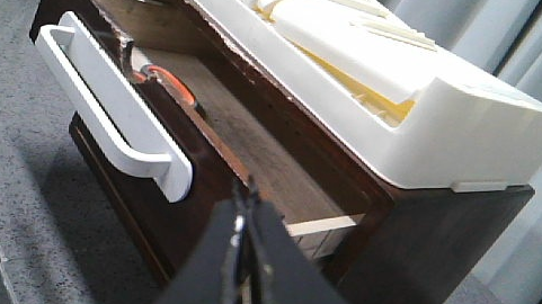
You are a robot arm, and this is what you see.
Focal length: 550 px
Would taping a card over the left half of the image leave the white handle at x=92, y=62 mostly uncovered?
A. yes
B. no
B
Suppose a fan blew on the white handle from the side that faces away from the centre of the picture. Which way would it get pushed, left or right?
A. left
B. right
B
